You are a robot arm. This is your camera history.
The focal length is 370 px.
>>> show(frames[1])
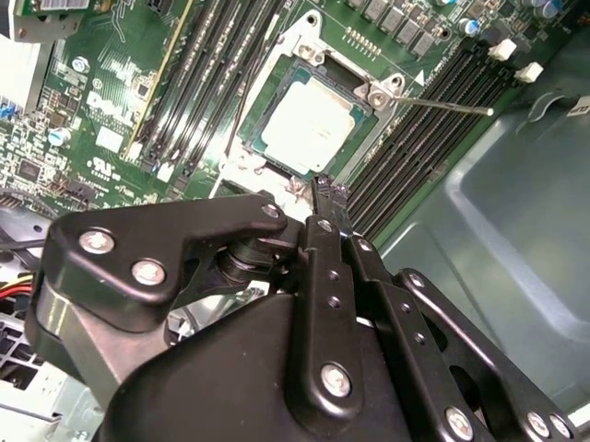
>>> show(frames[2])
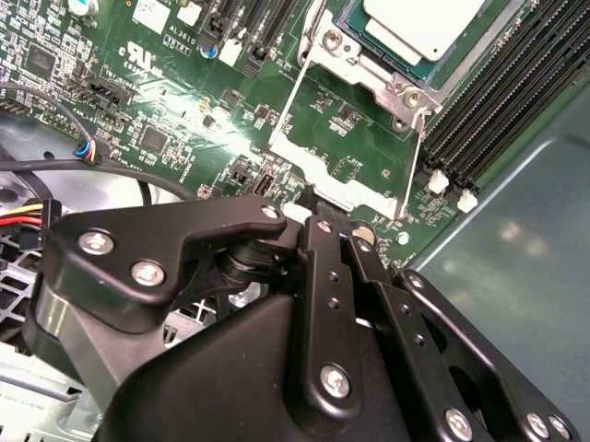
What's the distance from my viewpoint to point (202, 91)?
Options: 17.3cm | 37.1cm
17.3cm
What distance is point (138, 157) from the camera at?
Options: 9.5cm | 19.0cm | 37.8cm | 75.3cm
19.0cm
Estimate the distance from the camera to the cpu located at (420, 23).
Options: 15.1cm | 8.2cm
15.1cm
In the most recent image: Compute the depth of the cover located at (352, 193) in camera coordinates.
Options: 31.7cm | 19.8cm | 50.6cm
19.8cm
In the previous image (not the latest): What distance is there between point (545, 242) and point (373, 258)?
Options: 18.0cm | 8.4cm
8.4cm
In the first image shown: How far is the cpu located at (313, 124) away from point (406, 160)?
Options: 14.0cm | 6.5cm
6.5cm
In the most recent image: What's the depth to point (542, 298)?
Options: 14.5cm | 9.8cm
14.5cm
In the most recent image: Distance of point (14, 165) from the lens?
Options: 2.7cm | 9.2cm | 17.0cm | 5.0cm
17.0cm
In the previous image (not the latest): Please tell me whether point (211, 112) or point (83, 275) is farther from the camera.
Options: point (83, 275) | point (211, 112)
point (211, 112)
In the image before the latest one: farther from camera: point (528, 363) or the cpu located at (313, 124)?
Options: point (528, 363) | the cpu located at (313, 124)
the cpu located at (313, 124)
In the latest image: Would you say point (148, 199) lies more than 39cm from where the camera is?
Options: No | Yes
No
